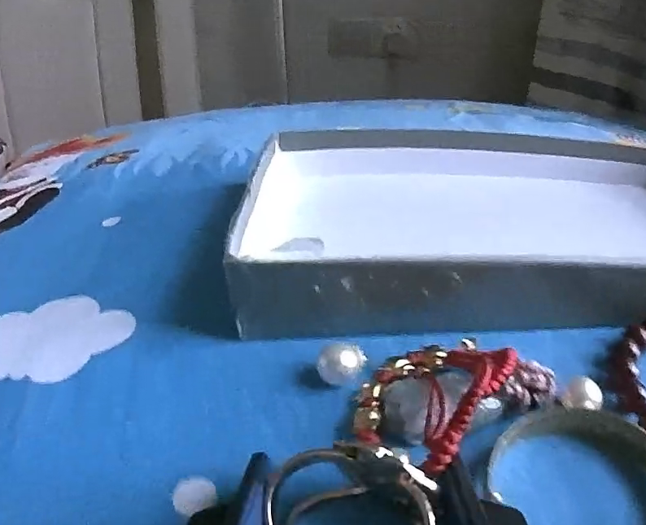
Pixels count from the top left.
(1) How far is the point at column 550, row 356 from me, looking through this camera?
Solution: The point at column 550, row 356 is at a depth of 0.167 m.
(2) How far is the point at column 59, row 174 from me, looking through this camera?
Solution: The point at column 59, row 174 is at a depth of 0.395 m.
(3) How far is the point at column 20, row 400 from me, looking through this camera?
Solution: The point at column 20, row 400 is at a depth of 0.159 m.
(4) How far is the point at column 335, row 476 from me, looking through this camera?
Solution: The point at column 335, row 476 is at a depth of 0.127 m.
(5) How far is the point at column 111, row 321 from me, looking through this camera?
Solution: The point at column 111, row 321 is at a depth of 0.200 m.
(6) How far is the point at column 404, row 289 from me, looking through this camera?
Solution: The point at column 404, row 289 is at a depth of 0.170 m.
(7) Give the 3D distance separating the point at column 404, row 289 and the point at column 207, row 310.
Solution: Straight-line distance, the point at column 404, row 289 to the point at column 207, row 310: 0.083 m.
